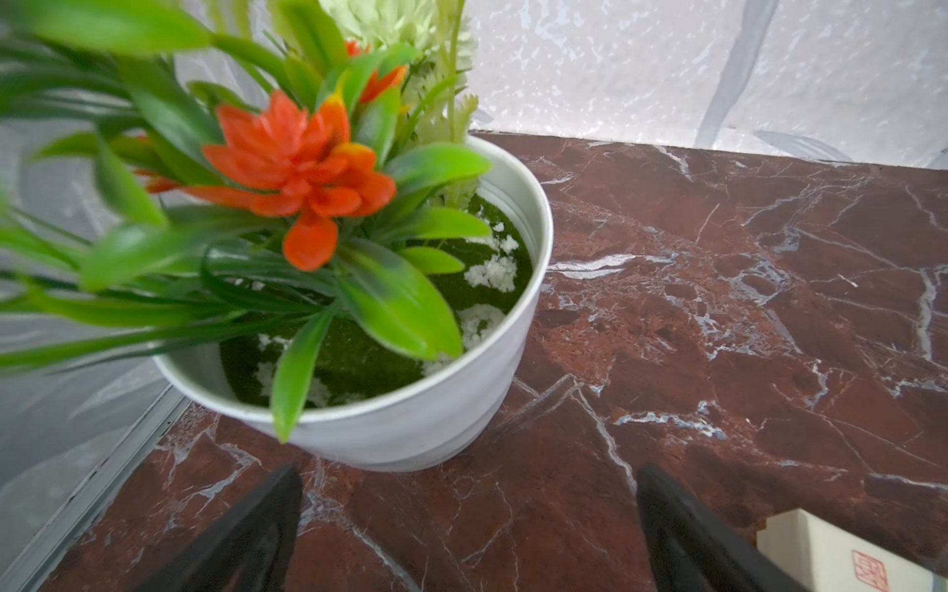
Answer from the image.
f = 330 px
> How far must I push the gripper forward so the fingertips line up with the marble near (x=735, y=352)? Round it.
10cm
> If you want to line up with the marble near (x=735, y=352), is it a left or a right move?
Right
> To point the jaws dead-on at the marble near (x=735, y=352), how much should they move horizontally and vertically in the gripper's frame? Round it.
Right by 16cm, down by 3cm
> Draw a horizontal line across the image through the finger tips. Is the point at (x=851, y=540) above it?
No
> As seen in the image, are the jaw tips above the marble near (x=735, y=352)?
No
